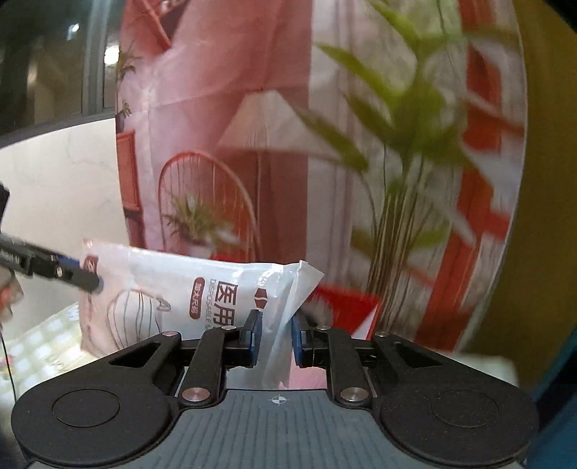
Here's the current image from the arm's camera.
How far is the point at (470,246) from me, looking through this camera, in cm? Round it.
38 cm

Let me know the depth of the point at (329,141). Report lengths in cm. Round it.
45 cm

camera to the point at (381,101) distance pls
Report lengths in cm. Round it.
38 cm

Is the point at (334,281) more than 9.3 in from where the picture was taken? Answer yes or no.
yes

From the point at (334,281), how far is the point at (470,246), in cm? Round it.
30 cm

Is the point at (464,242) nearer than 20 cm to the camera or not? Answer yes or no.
no

